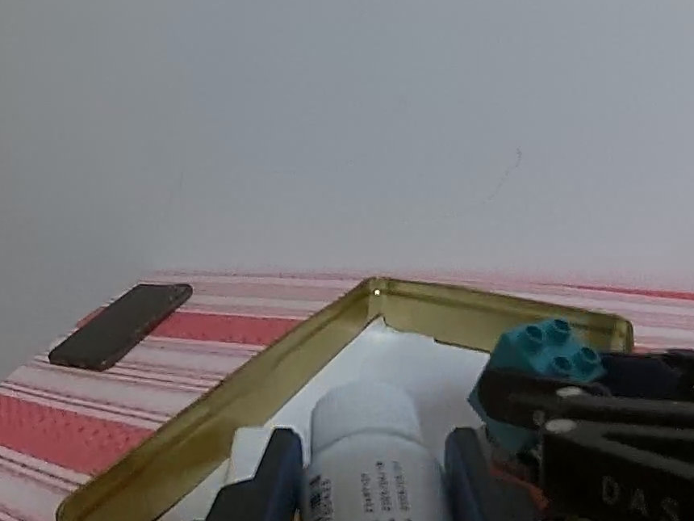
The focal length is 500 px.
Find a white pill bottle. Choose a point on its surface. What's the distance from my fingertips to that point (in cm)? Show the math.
Where the fingertips would meet: pixel (376, 446), depth ≈ 13.1 cm
White pill bottle: pixel (375, 517), depth ≈ 9.1 cm
Ahead = object depth - fingertip depth = 9.1 - 13.1 = -4.0 cm
Right of the fingertips ≈ 0.0 cm
Down from the fingertips ≈ 0.4 cm
Straight-line distance = sqrt(ahead^2 + right^2 + down^2) = sqrt((-4.0)^2 + 0.0^2 + 0.4^2) = 4.0 cm
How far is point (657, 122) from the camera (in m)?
0.40
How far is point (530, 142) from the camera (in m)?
0.46
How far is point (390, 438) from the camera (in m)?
0.11
